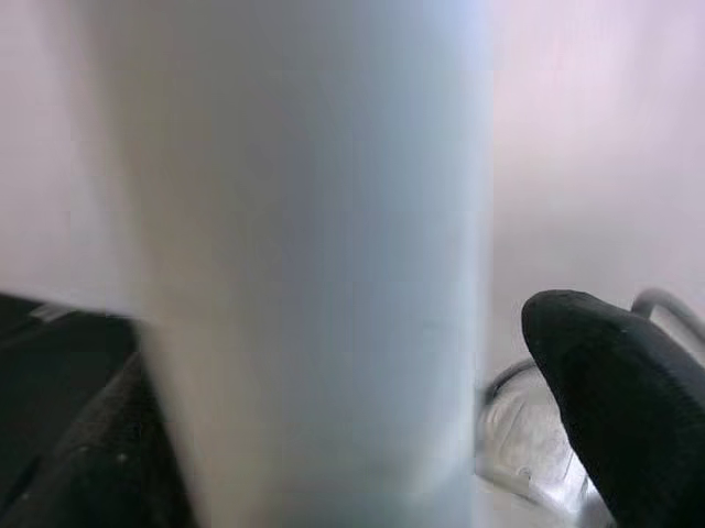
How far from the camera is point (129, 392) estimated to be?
6.5cm

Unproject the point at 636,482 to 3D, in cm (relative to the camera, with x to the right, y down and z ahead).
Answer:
(4.0, 3.2, 6.5)

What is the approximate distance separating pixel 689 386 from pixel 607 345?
0.042 ft

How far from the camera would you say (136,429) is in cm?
6.2

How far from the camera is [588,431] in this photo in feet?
0.241

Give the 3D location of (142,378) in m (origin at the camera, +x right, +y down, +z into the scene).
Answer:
(-0.032, 0.017, 0.067)

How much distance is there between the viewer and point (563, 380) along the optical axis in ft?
0.270

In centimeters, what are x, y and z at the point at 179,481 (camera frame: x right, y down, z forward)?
(-2.6, 3.3, 6.7)

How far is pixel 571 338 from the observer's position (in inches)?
3.16

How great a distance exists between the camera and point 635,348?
0.067 metres

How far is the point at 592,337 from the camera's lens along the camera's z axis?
0.248ft

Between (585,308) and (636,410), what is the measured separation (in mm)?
20

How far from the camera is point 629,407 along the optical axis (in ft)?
0.217

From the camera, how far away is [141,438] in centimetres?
6.2
